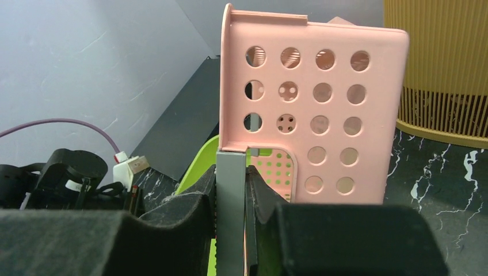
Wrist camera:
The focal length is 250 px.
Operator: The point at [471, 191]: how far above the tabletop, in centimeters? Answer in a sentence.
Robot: It's 0.0 centimetres up.
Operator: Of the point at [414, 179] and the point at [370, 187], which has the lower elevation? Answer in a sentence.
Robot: The point at [414, 179] is lower.
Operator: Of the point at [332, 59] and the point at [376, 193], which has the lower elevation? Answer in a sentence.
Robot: The point at [376, 193] is lower.
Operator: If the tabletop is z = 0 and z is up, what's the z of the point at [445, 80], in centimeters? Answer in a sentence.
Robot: Its height is 12.4 centimetres.
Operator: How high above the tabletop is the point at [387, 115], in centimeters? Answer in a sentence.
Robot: Its height is 31.7 centimetres.
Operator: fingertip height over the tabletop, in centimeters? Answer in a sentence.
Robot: I'd estimate 30.8 centimetres.
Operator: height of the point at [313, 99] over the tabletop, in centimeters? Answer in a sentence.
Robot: Its height is 33.5 centimetres.
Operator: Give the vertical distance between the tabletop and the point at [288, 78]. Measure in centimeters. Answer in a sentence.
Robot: Its height is 34.6 centimetres.
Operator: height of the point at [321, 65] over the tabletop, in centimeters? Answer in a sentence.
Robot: Its height is 34.2 centimetres.
